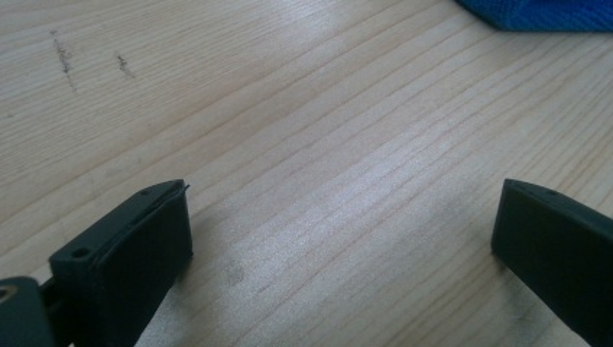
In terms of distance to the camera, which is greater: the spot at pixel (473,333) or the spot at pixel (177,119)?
the spot at pixel (177,119)
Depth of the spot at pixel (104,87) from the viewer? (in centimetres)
12.6 cm
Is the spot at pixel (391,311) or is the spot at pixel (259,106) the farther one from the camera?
the spot at pixel (259,106)
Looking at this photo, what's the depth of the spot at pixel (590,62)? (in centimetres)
13.0 cm
